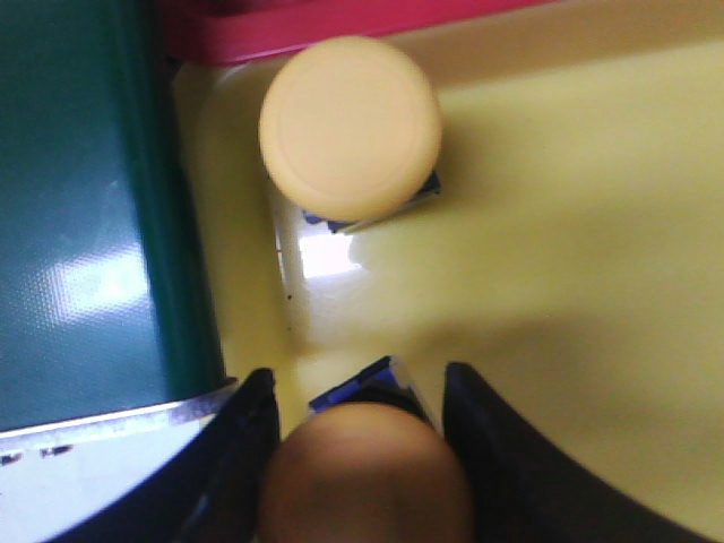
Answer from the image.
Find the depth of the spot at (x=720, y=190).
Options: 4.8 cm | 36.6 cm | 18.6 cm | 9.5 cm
18.6 cm
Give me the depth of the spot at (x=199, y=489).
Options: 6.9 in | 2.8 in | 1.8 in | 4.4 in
2.8 in
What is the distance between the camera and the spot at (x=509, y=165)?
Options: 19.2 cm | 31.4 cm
19.2 cm
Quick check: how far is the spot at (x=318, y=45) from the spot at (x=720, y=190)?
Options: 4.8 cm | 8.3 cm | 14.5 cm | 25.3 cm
14.5 cm
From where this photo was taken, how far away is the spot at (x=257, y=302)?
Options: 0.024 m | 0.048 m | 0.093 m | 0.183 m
0.183 m
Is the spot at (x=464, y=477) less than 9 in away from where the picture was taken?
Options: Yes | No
Yes
